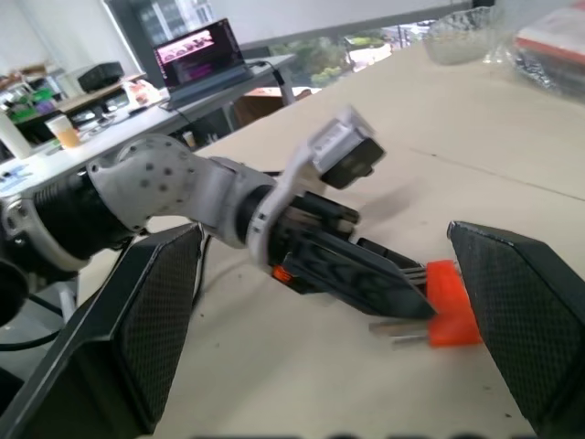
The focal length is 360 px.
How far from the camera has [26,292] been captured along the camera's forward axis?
0.24m

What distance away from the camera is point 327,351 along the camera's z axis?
22.2 cm

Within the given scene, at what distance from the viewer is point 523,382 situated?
7.0cm

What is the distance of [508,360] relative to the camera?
75 mm

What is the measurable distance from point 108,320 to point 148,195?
20.4 centimetres

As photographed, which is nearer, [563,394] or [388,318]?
[563,394]

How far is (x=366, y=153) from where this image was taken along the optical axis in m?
0.24

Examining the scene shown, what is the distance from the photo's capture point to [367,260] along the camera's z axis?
20.3 centimetres

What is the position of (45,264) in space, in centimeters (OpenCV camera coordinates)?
(-16.7, 3.1, 24.5)

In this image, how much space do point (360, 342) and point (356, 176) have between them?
4.24 inches

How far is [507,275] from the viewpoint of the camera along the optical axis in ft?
0.25

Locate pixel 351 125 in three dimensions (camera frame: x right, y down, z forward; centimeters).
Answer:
(4.0, -5.9, 22.9)

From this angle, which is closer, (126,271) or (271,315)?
(126,271)

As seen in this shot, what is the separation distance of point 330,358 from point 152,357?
0.553 feet

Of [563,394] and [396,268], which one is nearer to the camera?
[563,394]

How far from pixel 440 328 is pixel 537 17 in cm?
43.4

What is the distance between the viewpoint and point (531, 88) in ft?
1.38

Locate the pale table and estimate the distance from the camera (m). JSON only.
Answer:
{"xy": [512, 175], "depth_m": 0.304}
